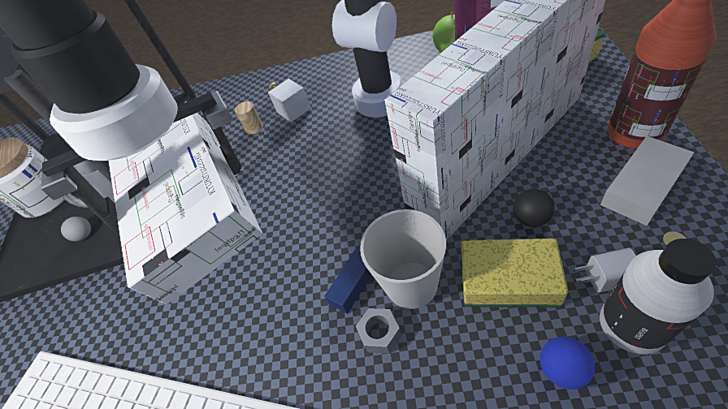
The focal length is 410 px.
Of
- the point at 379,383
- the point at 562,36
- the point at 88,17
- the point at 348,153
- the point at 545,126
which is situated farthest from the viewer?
the point at 348,153

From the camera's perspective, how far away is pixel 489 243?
428 millimetres

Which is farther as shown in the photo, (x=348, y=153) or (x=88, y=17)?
(x=348, y=153)

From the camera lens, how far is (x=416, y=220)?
0.413m

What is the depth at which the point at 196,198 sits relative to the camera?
0.318 metres

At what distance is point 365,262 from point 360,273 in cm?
6.8

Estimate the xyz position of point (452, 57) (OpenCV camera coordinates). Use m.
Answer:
(0.081, -0.135, 0.378)

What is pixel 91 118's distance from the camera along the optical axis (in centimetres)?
26.3

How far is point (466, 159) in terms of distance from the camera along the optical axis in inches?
16.15

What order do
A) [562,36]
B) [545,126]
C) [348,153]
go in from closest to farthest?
[562,36], [545,126], [348,153]

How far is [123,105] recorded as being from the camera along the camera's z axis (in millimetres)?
267

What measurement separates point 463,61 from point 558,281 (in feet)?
0.735

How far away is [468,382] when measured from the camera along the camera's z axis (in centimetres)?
38.2

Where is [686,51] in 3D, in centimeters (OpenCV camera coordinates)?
(31.4, -14.9, 40.0)

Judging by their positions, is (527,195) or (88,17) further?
(527,195)

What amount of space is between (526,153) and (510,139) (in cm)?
7.6

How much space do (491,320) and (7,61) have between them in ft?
1.665

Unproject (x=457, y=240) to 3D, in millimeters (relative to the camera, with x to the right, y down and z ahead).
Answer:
(108, 42, 476)

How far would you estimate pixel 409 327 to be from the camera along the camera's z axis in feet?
1.392

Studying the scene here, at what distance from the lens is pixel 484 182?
1.556 feet

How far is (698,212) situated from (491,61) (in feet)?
0.952

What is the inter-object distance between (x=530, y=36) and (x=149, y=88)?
1.068 ft

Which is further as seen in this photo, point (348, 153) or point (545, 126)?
point (348, 153)
